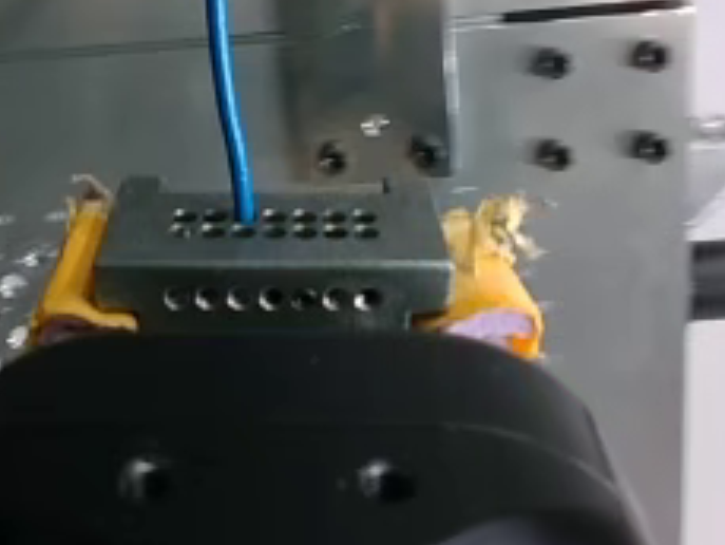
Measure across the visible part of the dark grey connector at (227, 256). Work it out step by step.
Real span: about 4.3 cm
Endpoints: (99, 253), (451, 262)
Span in the image = sqrt((451 - 99)^2 + (262 - 253)^2) = 352 px
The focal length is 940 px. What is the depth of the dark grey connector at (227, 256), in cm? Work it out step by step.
Depth = focal length * real span / span in the image = 940 * 4.3 / 352 = 11.5 cm
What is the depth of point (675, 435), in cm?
33.9
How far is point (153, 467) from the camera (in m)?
0.074
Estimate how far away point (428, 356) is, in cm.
8.5
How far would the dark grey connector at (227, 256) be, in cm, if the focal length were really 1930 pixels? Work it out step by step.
Depth = focal length * real span / span in the image = 1930 * 4.3 / 352 = 23.6 cm
